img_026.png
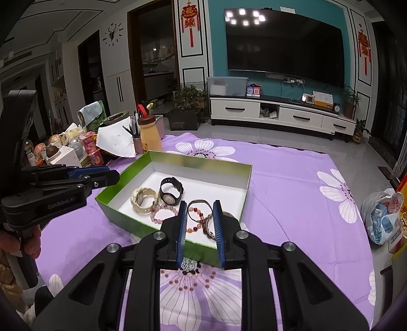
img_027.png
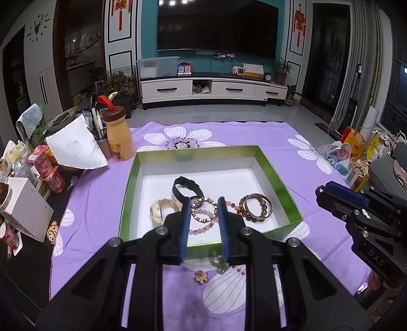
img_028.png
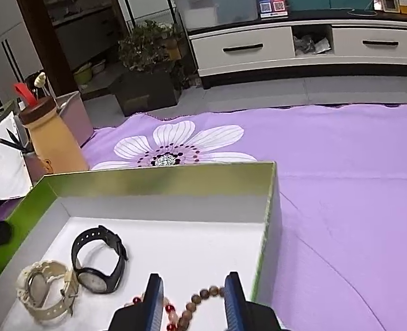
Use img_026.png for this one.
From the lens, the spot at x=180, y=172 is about 0.4 m away.
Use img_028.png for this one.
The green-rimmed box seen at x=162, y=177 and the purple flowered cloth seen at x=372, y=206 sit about 0.2 m from each other.
